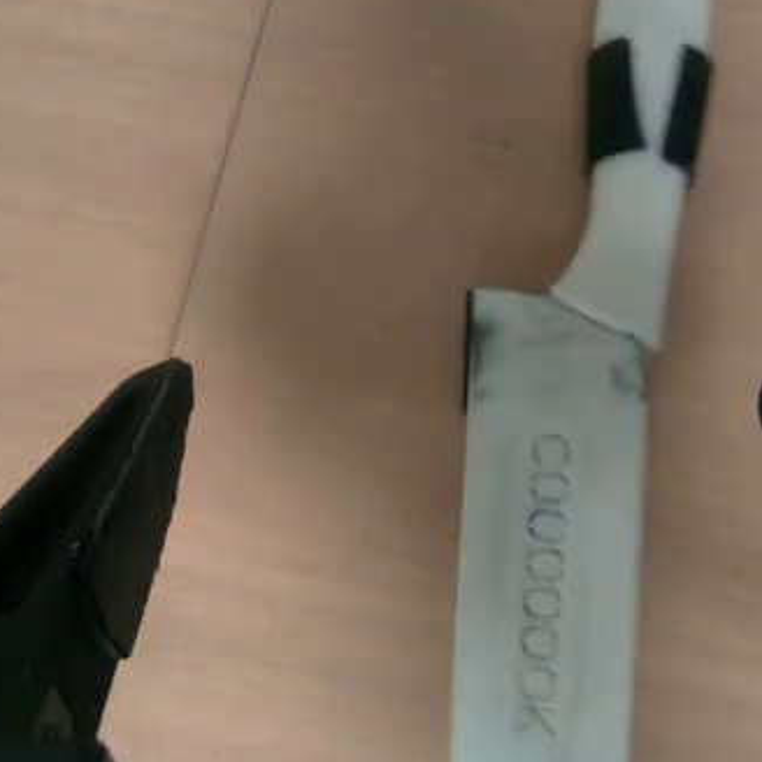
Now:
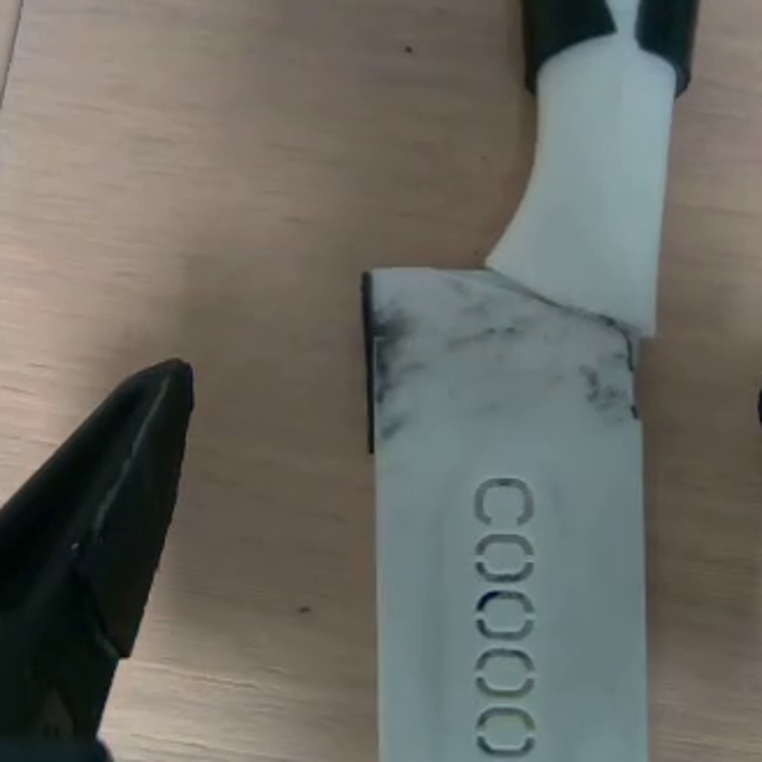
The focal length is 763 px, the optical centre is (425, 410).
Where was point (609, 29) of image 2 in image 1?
[642, 146]
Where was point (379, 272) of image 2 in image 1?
[478, 291]
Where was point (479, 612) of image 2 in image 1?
[530, 518]
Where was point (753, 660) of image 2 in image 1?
[715, 576]
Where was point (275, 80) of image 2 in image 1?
[412, 156]
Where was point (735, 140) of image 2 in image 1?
[728, 221]
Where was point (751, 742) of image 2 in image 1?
[709, 631]
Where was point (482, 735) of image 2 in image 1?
[526, 599]
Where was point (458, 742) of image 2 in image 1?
[510, 602]
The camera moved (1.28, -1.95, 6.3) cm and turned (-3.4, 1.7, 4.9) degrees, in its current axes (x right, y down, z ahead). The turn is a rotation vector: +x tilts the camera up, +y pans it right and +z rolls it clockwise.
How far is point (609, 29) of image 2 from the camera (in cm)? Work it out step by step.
In image 1: (642, 146)
Lens distortion: small
Corrected for the turn = (642, 146) rotated by (3.4, -1.7, -4.9) degrees = (597, 79)
Parallax in y = 79 - 29 = 50 px
Pixels from centre = 79 - 410 = -331 px
Depth = (focal length × move down - pixels from centre × move ahead) / parallax = (763 × (-1.95) - (-331) × 6.3) / 50 = (-1487.85 - (-2085.3)) / 50 = 597.45 / 50 = 11.9 cm
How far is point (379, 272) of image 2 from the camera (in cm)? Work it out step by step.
In image 1: (478, 291)
Lens distortion: small
Corrected for the turn = (478, 291) rotated by (3.4, -1.7, -4.9) degrees = (443, 241)
Parallax in x = 443 - 379 = 64 px
Pixels from centre = 443 - 425 = 18 px
Depth = (focal length × move right - pixels from centre × move ahead) / parallax = (763 × 1.28 - 18 × 6.3) / 64 = (976.64 - 113.4) / 64 = 863.24 / 64 = 13.5 cm
